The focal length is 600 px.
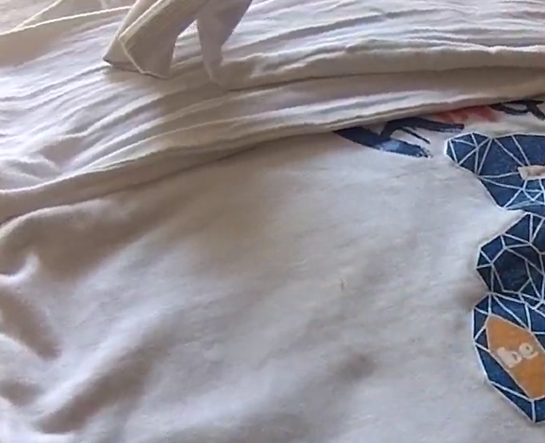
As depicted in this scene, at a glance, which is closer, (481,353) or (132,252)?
(481,353)

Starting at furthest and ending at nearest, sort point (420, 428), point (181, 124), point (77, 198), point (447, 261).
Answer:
1. point (181, 124)
2. point (77, 198)
3. point (447, 261)
4. point (420, 428)

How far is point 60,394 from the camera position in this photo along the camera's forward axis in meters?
0.162

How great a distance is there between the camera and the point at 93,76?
0.874ft

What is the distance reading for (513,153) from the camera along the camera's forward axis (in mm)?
219

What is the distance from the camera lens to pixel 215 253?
193 mm

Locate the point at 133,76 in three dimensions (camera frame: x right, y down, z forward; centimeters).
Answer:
(-6.4, -6.6, 25.9)

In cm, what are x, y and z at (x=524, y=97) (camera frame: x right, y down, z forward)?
(10.6, -5.8, 24.1)

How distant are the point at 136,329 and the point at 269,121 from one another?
0.308 ft

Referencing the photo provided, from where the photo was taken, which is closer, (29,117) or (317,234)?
(317,234)

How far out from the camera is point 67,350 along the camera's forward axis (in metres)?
0.172

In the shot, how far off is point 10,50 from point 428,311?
24.8 cm

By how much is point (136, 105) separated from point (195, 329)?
11.2cm

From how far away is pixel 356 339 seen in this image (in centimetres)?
16.7

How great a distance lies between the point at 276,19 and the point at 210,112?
7.9 centimetres

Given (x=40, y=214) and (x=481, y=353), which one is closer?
(x=481, y=353)

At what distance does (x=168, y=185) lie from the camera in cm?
21.4

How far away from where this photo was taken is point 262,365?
164mm

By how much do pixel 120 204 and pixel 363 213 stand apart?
84 millimetres

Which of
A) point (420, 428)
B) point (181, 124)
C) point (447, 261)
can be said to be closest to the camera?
point (420, 428)

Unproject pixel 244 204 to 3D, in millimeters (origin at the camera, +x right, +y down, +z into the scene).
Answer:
(-10, -6, 206)

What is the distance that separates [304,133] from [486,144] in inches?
2.78

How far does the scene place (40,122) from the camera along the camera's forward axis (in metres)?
0.244
